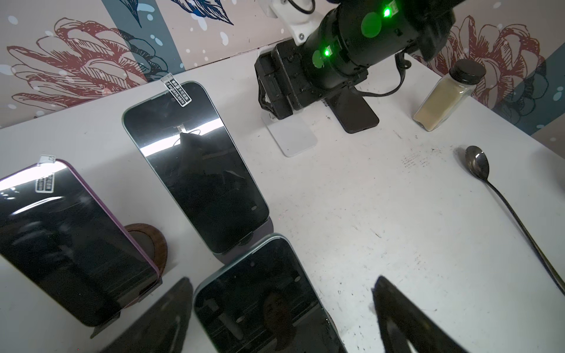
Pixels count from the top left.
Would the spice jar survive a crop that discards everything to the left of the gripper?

Yes.

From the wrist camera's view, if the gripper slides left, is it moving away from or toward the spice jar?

Away from.

